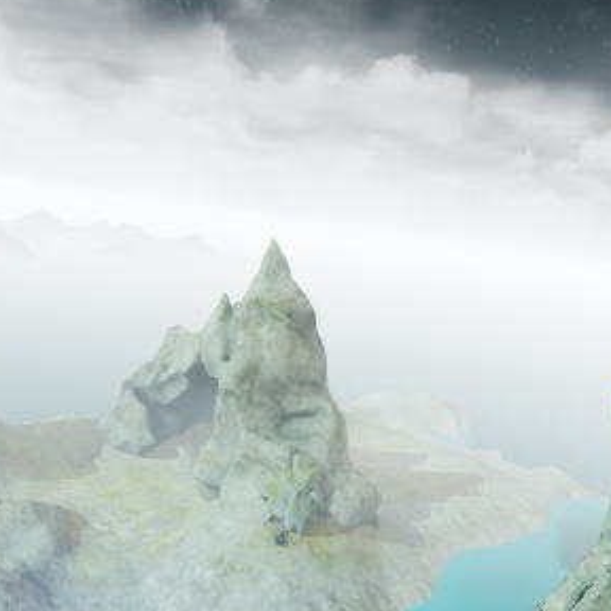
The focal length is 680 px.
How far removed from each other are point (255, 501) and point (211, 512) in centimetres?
601

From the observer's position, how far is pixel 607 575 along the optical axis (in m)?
34.1

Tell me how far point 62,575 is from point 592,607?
150 feet

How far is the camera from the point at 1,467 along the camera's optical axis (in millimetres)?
76380

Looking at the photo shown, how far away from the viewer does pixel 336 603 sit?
208ft

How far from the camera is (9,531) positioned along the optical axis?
6194cm

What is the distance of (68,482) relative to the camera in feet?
264

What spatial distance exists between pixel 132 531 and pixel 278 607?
19.0 meters

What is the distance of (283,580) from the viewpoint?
6265 centimetres

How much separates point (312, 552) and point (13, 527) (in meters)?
27.7

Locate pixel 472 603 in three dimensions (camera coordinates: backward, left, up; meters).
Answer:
(-74.64, -17.68, -31.74)

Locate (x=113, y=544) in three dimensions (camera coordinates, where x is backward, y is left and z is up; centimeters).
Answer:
(-6796, 1910, -2344)

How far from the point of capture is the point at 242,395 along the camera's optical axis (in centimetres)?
7583

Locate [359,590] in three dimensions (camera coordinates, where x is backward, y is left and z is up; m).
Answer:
(-66.50, -5.05, -27.17)

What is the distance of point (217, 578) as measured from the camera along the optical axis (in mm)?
62762

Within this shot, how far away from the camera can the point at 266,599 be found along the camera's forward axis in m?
61.1
